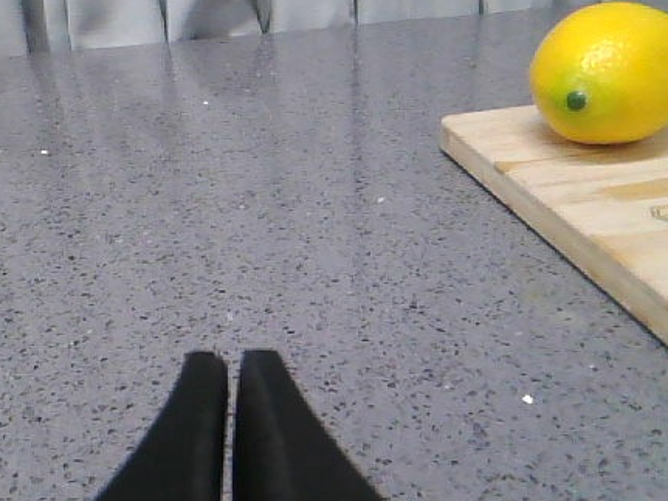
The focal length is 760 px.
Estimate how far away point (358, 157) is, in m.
0.42
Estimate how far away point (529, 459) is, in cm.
21.0
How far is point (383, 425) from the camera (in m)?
0.23
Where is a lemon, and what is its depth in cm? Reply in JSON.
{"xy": [612, 72], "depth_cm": 32.4}
